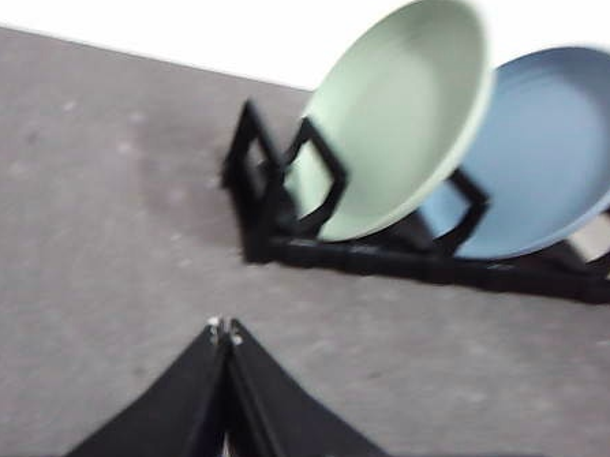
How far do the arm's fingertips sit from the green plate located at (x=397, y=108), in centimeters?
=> About 39.2 cm.
